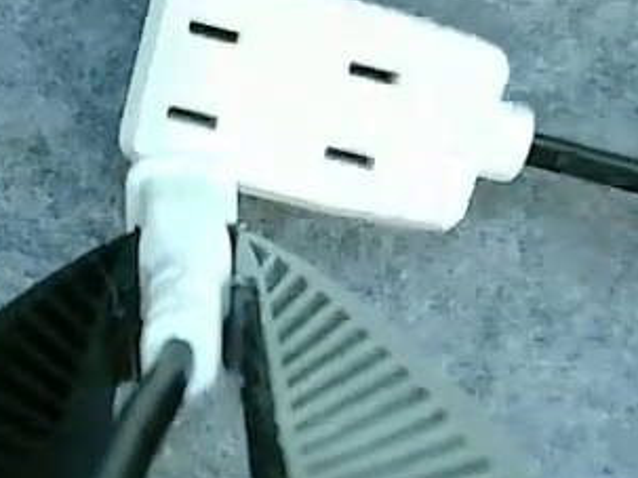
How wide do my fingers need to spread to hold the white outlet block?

Roughly 3.1cm.

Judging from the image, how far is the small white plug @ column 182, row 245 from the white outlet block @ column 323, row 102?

Roughly 3.1cm.

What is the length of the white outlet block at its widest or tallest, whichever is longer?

Roughly 6.0cm.

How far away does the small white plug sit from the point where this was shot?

Roughly 12.4cm.

